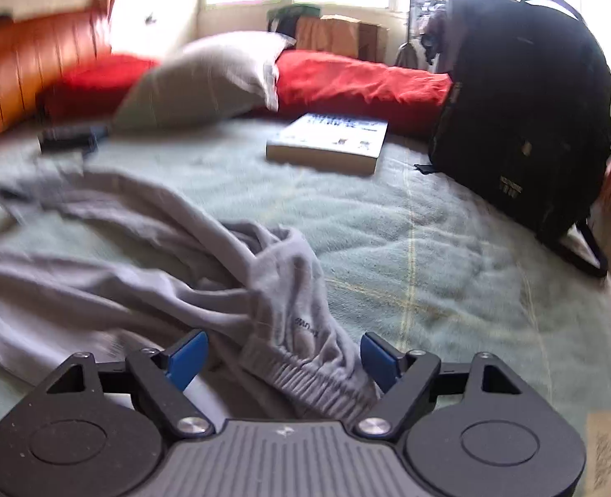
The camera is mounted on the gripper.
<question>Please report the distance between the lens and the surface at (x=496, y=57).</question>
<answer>38.6 centimeters</answer>
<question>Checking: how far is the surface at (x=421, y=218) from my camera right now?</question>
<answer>37.2 centimeters</answer>
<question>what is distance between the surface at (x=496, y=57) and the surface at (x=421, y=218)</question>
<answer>35.5 centimeters</answer>
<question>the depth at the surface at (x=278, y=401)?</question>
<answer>15.1 centimeters</answer>
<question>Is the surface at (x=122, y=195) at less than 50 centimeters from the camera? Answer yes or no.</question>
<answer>yes</answer>
